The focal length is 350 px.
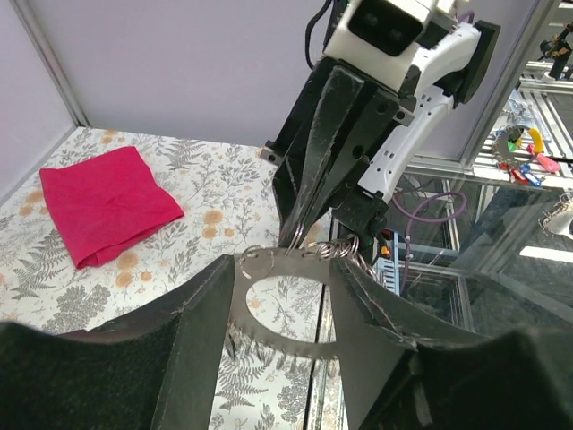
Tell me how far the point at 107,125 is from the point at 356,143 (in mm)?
951

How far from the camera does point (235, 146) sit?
34.46 inches

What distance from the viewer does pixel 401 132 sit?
54.5 cm

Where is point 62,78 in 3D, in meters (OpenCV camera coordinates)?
(-0.570, -0.356, 0.864)

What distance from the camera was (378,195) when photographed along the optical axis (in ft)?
1.807

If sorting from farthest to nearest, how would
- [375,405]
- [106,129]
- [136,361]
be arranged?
[106,129], [375,405], [136,361]

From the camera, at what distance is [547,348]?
0.032 m

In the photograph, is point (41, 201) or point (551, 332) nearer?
point (551, 332)

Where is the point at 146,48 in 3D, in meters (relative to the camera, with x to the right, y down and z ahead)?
(-0.324, -0.389, 0.783)

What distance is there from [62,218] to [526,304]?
2.966 ft

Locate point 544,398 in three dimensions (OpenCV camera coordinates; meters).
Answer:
(0.023, 0.016, 0.031)

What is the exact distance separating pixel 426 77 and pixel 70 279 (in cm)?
66.0

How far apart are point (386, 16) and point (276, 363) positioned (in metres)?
0.479

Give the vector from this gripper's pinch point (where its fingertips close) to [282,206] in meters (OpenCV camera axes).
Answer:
(-0.001, -0.028, 0.107)

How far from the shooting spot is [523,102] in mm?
1015

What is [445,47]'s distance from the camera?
424mm

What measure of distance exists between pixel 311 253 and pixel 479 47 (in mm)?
452

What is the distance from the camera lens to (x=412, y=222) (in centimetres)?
71.9

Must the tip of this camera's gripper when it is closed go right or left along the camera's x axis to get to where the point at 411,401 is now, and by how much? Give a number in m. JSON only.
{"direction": "right", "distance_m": 0.025}

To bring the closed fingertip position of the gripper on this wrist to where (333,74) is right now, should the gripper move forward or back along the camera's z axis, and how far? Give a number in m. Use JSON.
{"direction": "forward", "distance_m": 0.071}

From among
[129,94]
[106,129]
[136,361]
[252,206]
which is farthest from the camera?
[106,129]

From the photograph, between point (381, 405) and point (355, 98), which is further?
point (355, 98)

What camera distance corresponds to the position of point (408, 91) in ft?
1.173

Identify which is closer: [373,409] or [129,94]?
[373,409]

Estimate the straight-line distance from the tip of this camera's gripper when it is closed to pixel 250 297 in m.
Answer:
0.473

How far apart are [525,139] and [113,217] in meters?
0.996

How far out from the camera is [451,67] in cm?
46.7
